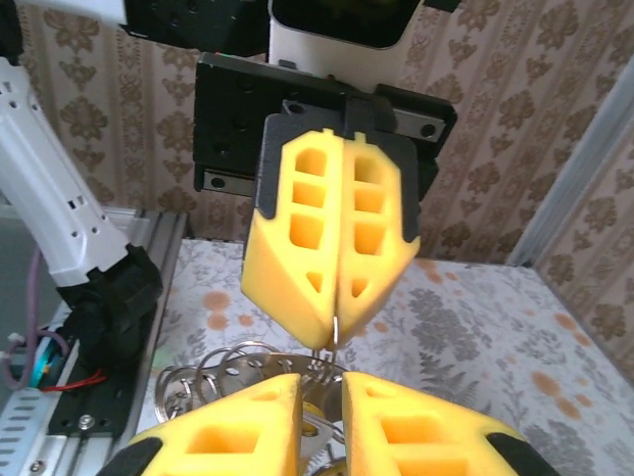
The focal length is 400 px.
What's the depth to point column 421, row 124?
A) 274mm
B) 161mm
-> B
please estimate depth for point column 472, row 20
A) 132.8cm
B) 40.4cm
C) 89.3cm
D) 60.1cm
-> D
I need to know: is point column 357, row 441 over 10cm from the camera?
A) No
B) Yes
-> A
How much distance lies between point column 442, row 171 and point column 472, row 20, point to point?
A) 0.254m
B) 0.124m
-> A
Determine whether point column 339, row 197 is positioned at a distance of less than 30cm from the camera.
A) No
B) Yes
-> B
